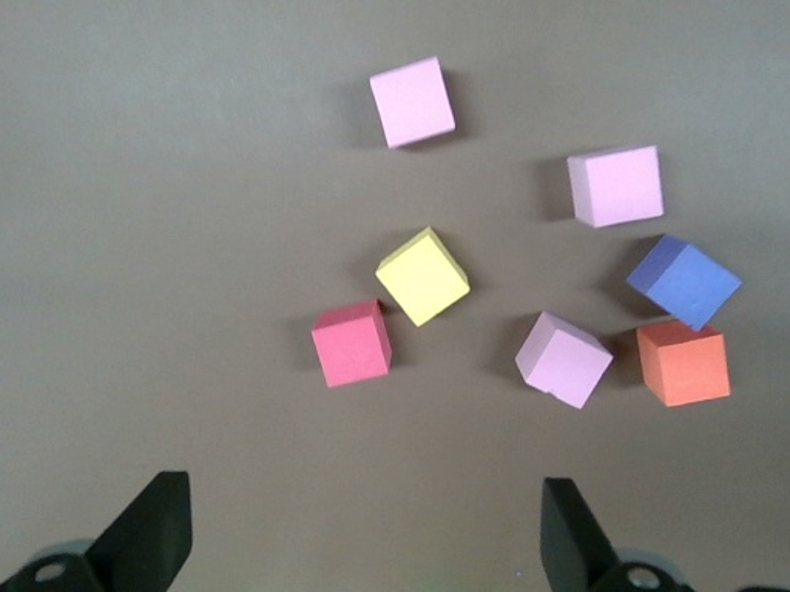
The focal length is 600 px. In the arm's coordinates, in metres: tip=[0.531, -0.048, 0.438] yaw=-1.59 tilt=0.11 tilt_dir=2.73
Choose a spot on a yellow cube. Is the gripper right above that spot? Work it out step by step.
Yellow cube: at (422, 275)
Where the gripper would land: (411, 269)
Offset right in the image ≈ 0.009 m
Offset up in the image ≈ -0.005 m
Image right, in the arm's axes = (cos(yaw), sin(yaw)) = (cos(-1.59), sin(-1.59)) = (-0.019, -1.000)
Image up, in the arm's axes = (-sin(yaw), cos(yaw)) = (1.000, -0.019)
Move = offset right * image right + offset up * image up = 0.009 * (-0.019, -1.000) + (-0.005) * (1.000, -0.019) = (-0.005, -0.009) m
New position = tip + move = (0.531, -0.048) + (-0.005, -0.009) = (0.526, -0.057) m
Length of the move = sqrt((-0.005)^2 + (-0.009)^2) = 0.010 m
Lined up (within 0.02 m)? 0.010 < 0.02, so yes
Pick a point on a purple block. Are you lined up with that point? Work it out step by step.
Purple block: at (562, 361)
Where the gripper would land: (411, 269)
Offset right in the image ≈ 0.138 m
Offset up in the image ≈ -0.088 m
Image right, in the arm's axes = (cos(yaw), sin(yaw)) = (cos(-1.59), sin(-1.59)) = (-0.019, -1.000)
Image up, in the arm's axes = (-sin(yaw), cos(yaw)) = (1.000, -0.019)
Move = offset right * image right + offset up * image up = 0.138 * (-0.019, -1.000) + (-0.088) * (1.000, -0.019) = (-0.091, -0.136) m
New position = tip + move = (0.531, -0.048) + (-0.091, -0.136) = (0.440, -0.184) m
Length of the move = sqrt((-0.091)^2 + (-0.136)^2) = 0.164 m
Lined up (within 0.02 m)? 0.164 >= 0.02, so no
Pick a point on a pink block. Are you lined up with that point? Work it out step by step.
Pink block: at (411, 97)
Where the gripper would land: (411, 269)
Offset right in the image ≈ 0.002 m
Offset up in the image ≈ 0.149 m
Image right, in the arm's axes = (cos(yaw), sin(yaw)) = (cos(-1.59), sin(-1.59)) = (-0.019, -1.000)
Image up, in the arm's axes = (-sin(yaw), cos(yaw)) = (1.000, -0.019)
Move = offset right * image right + offset up * image up = 0.002 * (-0.019, -1.000) + 0.149 * (1.000, -0.019) = (0.149, -0.005) m
New position = tip + move = (0.531, -0.048) + (0.149, -0.005) = (0.680, -0.053) m
Length of the move = sqrt(0.149^2 + (-0.005)^2) = 0.149 m
Lined up (within 0.02 m)? 0.149 >= 0.02, so no
